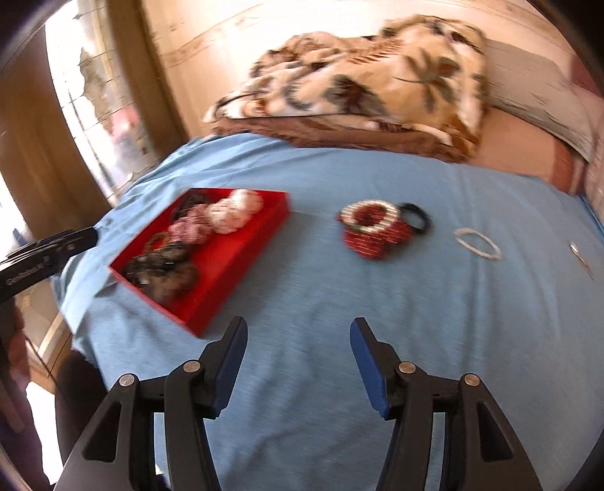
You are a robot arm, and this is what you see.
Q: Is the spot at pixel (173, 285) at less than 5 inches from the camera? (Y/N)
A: N
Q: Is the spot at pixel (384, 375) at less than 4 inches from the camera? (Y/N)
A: Y
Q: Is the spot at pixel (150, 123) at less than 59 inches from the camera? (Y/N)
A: Y
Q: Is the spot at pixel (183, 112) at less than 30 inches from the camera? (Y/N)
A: N
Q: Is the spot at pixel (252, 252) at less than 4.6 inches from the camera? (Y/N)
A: N
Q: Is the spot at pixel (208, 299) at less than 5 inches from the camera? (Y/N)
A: N
